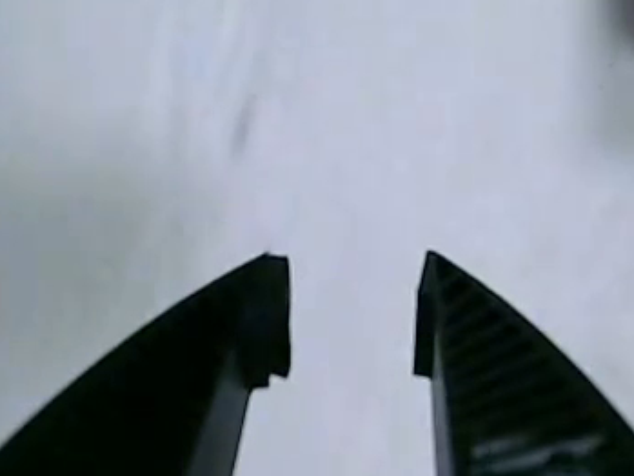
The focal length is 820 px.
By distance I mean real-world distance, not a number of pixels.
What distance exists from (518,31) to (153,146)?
0.377 ft

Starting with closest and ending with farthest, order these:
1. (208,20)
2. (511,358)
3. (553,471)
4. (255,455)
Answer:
(553,471)
(511,358)
(255,455)
(208,20)

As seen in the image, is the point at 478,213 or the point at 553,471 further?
the point at 478,213

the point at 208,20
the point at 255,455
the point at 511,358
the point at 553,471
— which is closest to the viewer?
the point at 553,471

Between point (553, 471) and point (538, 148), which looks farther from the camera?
point (538, 148)

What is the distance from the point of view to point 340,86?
241 mm

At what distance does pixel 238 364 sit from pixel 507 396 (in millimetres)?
38

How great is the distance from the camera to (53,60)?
9.71 inches

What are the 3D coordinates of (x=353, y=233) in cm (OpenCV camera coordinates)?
(1.0, -0.1, 22.8)

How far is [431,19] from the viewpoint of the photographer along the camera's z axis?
24.6cm

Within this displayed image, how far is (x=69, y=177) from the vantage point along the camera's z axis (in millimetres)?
236

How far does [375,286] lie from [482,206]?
3.8 cm

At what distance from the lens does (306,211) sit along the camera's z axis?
0.230m

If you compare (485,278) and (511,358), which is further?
(485,278)

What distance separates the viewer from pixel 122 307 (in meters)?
0.225

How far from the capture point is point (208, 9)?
0.250 metres

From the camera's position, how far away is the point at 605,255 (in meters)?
0.224

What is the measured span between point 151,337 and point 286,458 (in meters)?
0.108

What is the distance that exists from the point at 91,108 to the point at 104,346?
0.231ft

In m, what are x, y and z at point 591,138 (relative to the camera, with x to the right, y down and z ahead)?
(0.079, -0.028, 0.234)

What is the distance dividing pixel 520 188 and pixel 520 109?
24 millimetres

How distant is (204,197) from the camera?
9.16 inches

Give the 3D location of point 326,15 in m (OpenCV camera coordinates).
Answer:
(0.003, -0.069, 0.248)
